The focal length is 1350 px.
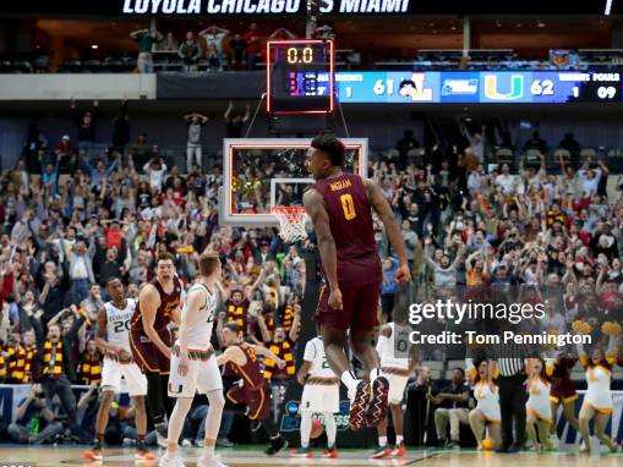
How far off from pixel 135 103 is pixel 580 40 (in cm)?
1490

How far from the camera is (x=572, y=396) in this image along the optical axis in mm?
21461

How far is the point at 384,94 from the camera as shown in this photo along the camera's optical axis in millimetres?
35588

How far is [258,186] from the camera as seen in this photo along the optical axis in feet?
69.6

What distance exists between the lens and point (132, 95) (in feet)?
123

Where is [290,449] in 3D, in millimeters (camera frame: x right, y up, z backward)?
(-326, -3389, -21165)

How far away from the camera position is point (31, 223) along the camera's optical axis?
3040 cm

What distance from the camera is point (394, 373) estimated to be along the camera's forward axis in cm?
2017

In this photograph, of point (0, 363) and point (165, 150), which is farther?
point (165, 150)

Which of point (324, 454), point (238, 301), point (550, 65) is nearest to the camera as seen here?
point (324, 454)

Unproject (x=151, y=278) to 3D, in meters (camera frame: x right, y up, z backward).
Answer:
(-3.12, -0.87, -26.28)

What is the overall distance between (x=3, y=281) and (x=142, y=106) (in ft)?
44.9

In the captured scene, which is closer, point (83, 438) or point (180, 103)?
point (83, 438)

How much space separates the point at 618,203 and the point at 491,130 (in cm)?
993

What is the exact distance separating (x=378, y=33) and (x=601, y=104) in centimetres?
910

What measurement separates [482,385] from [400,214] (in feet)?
28.1

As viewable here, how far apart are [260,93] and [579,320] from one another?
1665 centimetres

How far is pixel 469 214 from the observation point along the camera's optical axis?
96.2ft

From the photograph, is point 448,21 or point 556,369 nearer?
point 556,369

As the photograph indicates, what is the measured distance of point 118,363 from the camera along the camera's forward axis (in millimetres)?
17727

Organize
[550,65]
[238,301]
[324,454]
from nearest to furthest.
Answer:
[324,454] → [238,301] → [550,65]

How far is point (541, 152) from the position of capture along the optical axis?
116 feet

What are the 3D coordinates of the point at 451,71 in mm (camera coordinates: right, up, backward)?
(3651, 4244, -35289)
